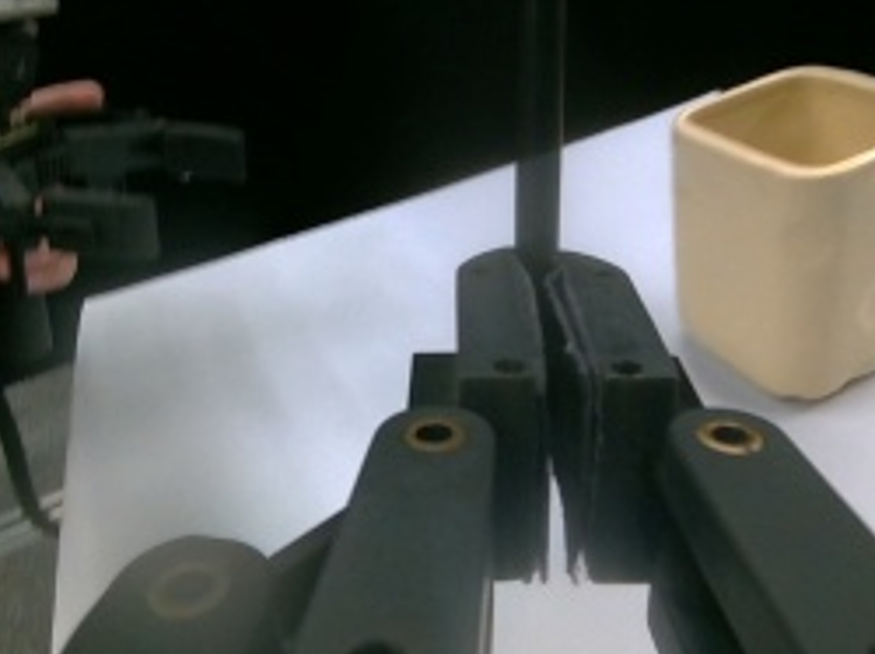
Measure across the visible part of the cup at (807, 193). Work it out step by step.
Real span ≈ 14.0 cm
Opposite edges: (782, 397), (824, 67)
Apparent span = √((824 − 782)² + (397 − 67)²) = 333 px
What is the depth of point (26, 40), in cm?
31.9
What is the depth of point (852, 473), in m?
0.28
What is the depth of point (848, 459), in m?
0.28
